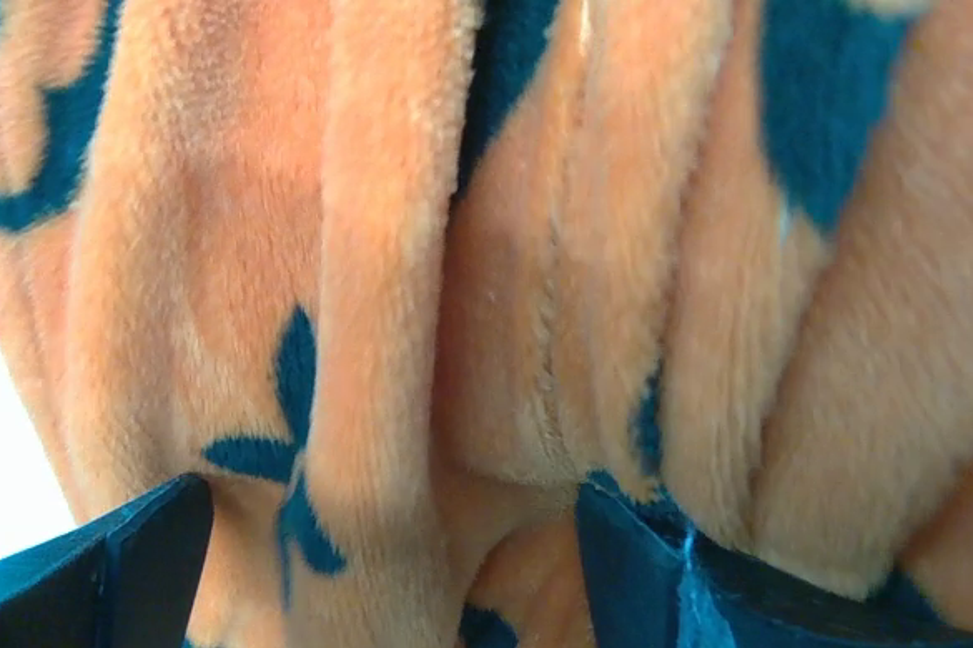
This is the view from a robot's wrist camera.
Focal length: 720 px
The side of the gripper that the orange plush is on is the right.
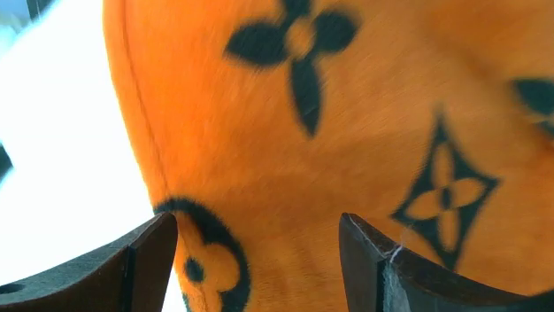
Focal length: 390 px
The side of the gripper that the orange fabric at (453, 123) is on is the right.
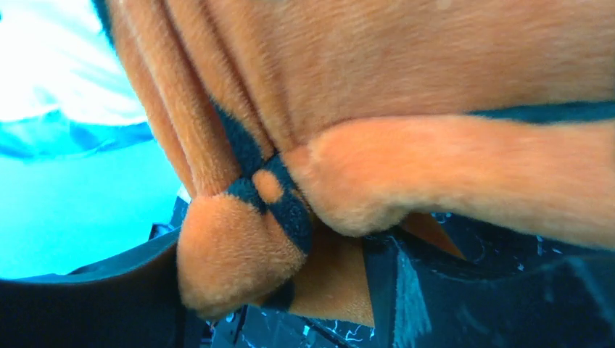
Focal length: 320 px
The side of the gripper that the orange plush is on is the left.
